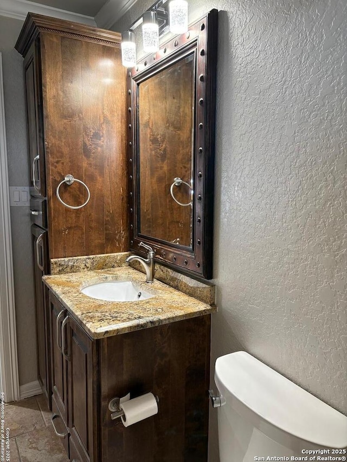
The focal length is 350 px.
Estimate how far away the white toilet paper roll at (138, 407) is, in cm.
120.0
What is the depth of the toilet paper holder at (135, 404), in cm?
122.2
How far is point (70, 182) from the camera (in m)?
1.828
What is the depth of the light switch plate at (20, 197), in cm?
215.4
